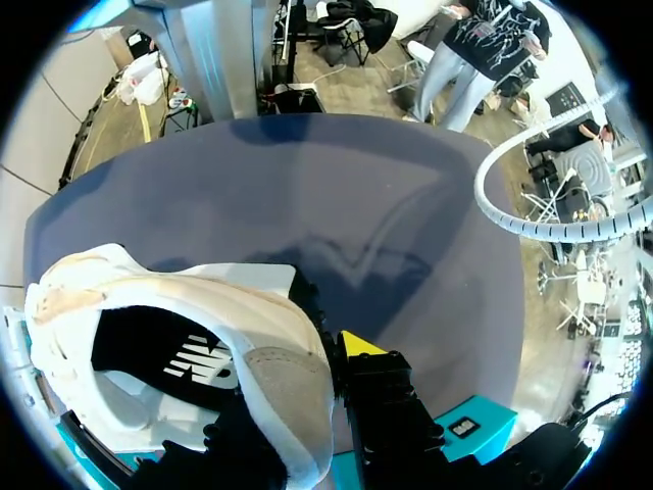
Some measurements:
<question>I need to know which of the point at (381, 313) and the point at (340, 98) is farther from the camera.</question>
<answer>It's the point at (340, 98).</answer>
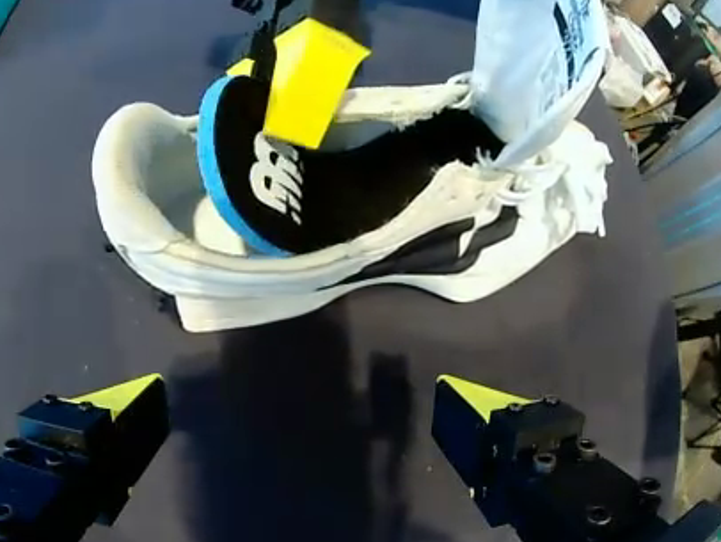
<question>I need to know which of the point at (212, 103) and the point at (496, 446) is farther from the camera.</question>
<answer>It's the point at (212, 103).</answer>
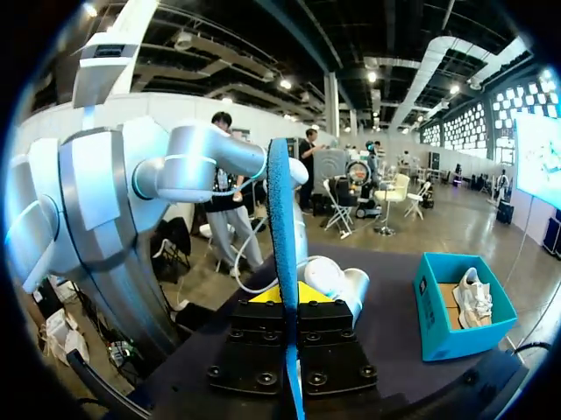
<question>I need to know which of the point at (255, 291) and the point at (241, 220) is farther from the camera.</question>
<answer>It's the point at (241, 220).</answer>
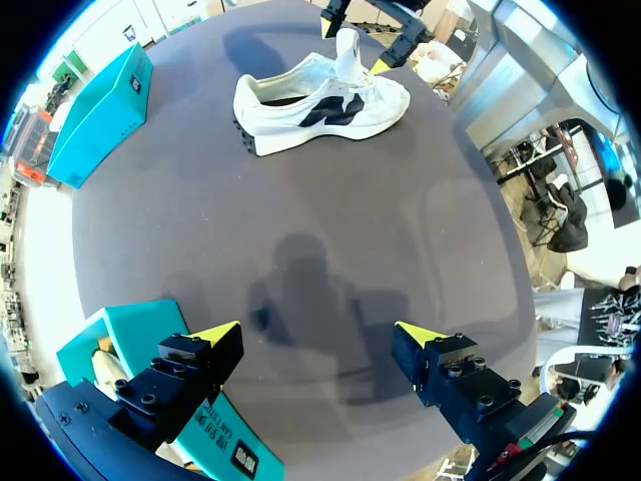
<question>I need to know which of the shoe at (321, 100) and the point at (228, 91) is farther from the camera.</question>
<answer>It's the point at (228, 91).</answer>
